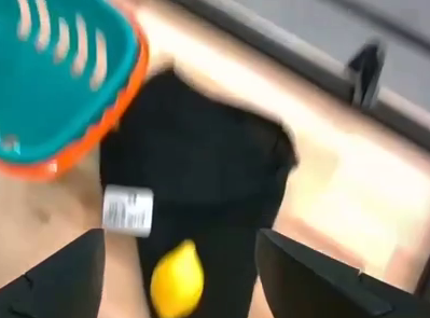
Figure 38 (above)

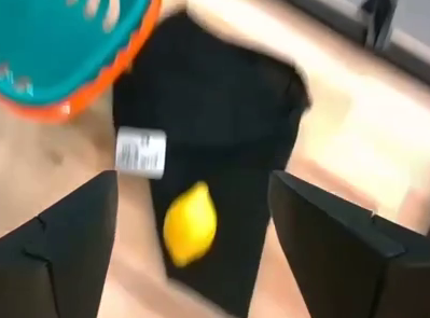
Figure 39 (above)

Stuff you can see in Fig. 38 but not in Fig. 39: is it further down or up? up
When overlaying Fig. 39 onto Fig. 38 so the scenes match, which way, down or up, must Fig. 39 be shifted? down
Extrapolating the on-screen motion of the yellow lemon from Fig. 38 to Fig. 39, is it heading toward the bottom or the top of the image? the top
